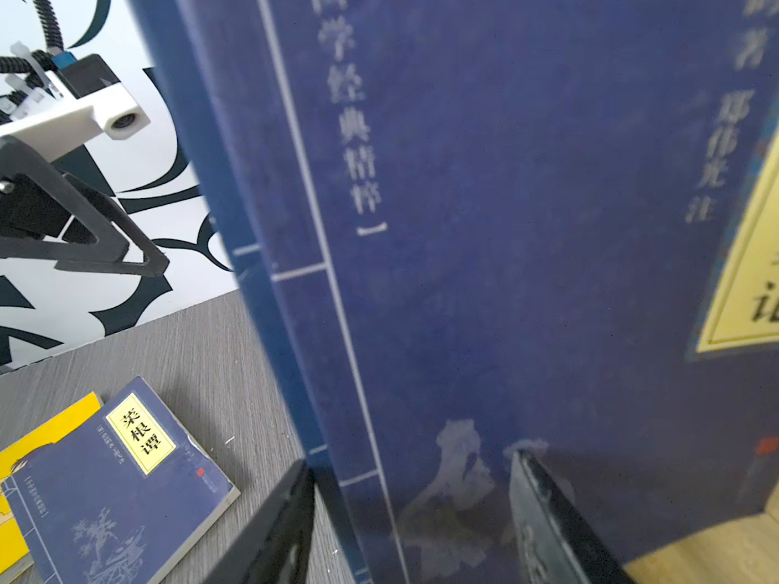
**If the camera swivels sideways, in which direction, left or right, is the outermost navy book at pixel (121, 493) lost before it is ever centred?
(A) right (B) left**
A

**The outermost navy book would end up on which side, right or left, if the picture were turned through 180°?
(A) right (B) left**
A

